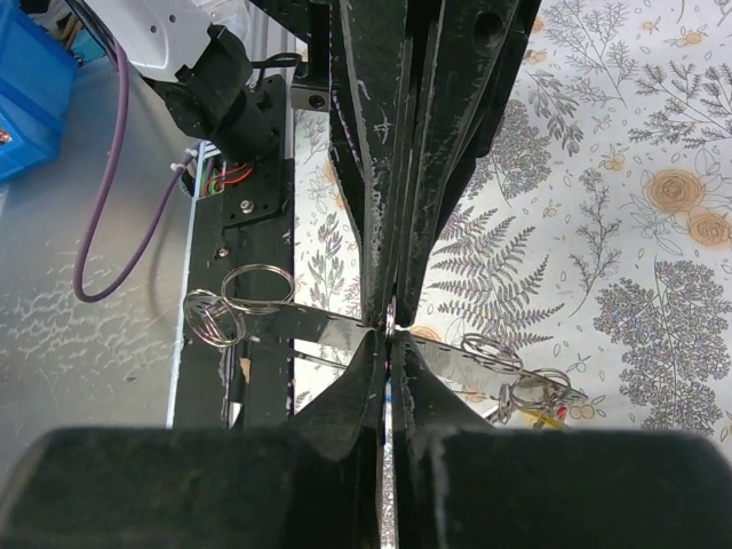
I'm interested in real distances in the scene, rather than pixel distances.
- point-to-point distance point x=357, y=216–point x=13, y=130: 68.9 centimetres
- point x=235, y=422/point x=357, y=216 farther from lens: Point x=235, y=422
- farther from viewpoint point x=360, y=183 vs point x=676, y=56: Point x=676, y=56
